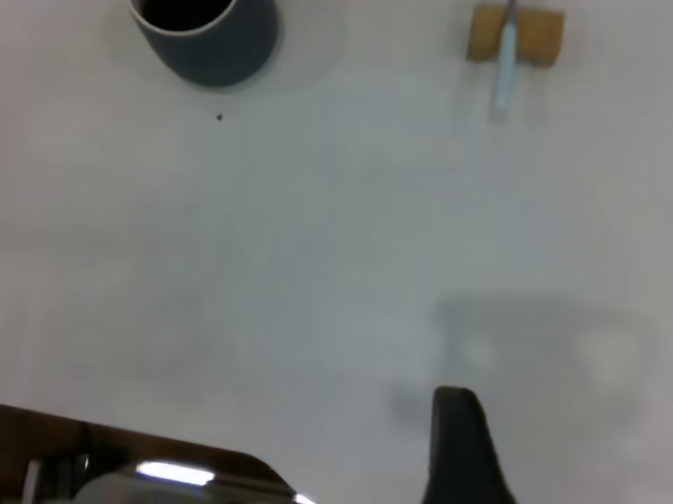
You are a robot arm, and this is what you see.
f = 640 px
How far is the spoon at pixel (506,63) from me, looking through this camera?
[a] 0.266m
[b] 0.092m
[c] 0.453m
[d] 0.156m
[c] 0.453m
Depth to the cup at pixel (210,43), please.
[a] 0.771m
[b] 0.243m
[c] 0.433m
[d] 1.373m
[c] 0.433m
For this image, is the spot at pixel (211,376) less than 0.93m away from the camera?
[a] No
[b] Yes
[b] Yes
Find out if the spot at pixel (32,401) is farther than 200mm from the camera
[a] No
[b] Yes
[b] Yes
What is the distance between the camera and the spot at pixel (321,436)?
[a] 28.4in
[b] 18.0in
[b] 18.0in
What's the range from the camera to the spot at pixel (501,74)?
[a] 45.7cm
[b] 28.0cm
[a] 45.7cm
